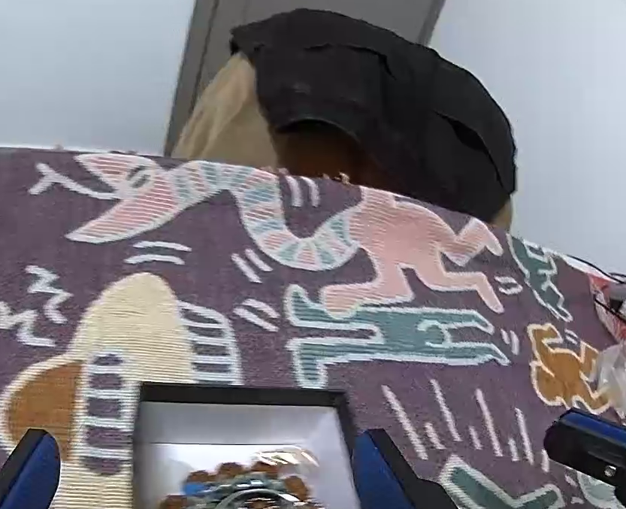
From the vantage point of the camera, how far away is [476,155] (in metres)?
0.678

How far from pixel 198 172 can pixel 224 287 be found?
121 mm

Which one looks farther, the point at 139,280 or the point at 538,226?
the point at 538,226

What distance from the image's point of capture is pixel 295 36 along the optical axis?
23.92 inches

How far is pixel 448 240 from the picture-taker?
1.630 ft

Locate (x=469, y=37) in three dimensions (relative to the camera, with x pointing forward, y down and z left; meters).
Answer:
(1.475, -0.776, -0.596)

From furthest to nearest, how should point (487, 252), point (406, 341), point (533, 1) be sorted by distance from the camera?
point (533, 1) > point (487, 252) > point (406, 341)

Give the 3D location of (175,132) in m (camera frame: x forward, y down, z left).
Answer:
(1.640, -0.465, 0.494)

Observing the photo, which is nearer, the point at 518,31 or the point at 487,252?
the point at 487,252

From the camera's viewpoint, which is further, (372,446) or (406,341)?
(406,341)

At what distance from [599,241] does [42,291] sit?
1181mm

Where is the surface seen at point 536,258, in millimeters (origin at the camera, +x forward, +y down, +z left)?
(569, -3, -301)

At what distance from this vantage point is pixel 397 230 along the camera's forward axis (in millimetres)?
470

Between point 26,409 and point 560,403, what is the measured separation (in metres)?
0.450

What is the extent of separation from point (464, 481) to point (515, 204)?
3.806 ft

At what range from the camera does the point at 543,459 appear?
0.330 meters

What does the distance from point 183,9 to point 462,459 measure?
1528 mm

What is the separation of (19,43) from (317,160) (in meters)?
1.265

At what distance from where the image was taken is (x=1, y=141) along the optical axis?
1414 millimetres

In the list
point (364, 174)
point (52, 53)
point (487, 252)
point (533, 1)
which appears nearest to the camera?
point (487, 252)

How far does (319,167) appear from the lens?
64.4cm

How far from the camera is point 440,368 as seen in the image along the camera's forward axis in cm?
36.1

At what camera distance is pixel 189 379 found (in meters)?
0.264
